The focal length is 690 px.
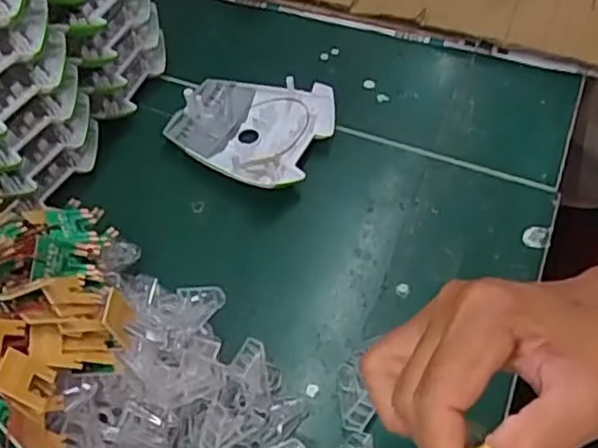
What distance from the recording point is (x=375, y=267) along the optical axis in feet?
1.463

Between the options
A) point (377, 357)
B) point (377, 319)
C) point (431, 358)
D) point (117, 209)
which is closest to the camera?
point (431, 358)

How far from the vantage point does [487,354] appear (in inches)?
10.54

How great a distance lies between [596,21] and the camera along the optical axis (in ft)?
1.927

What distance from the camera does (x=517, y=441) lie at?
25.6 cm

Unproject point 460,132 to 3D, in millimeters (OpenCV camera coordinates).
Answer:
(120, -68, 522)

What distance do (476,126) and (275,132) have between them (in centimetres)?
15.1

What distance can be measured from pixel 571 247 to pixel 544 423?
1.996 ft

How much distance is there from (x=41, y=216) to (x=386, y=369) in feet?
0.699

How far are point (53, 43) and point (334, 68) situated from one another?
0.751 ft

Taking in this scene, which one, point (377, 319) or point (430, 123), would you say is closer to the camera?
point (377, 319)

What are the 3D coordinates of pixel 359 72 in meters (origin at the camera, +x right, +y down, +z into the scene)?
(0.048, -0.122, 0.554)

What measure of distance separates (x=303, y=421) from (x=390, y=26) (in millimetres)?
353

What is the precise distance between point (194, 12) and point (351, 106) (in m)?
0.182

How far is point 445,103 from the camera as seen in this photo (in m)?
0.543

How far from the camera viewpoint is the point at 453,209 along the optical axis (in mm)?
479

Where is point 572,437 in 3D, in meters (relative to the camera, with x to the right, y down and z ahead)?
(0.098, 0.077, 0.255)

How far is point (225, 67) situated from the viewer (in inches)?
23.74

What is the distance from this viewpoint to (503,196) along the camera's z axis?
48.7 cm

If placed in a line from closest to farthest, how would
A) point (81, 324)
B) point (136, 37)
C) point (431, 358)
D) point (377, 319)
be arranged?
point (431, 358)
point (81, 324)
point (377, 319)
point (136, 37)

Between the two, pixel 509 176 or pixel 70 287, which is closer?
pixel 70 287

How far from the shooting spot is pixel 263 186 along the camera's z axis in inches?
18.63

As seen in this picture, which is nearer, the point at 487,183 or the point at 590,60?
the point at 487,183
